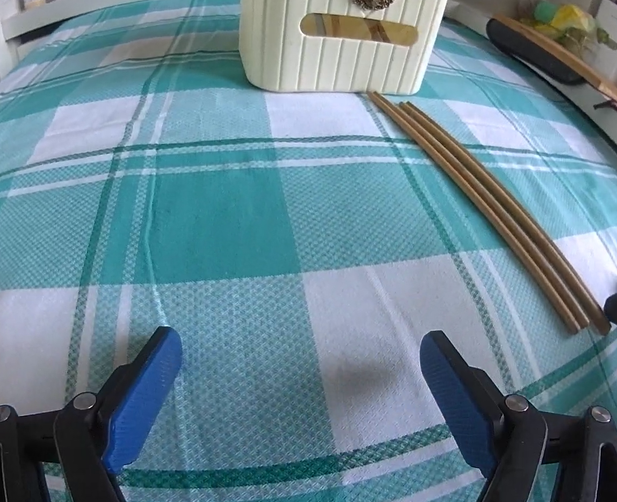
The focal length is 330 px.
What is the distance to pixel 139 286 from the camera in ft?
0.413

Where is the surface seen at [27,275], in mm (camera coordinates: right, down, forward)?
(-135, 13, 117)

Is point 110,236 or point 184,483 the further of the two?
point 110,236

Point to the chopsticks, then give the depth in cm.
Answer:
[490, 210], 18.0 cm

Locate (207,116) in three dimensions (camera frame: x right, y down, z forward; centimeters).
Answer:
(-6.9, -9.2, 20.7)

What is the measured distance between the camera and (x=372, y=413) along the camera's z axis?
0.356 ft

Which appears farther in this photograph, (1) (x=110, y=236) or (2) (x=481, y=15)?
(2) (x=481, y=15)

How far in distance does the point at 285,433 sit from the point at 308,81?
0.235 m

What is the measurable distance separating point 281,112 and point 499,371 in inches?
8.13

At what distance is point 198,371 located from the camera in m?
0.110

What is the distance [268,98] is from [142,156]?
4.20 inches

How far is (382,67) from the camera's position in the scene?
0.777ft

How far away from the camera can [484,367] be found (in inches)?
4.81

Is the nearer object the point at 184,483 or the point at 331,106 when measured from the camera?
the point at 184,483

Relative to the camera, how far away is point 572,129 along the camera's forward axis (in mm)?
326

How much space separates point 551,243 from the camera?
0.568 ft

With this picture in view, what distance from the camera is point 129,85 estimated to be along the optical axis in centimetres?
22.8

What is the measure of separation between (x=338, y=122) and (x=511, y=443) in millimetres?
212
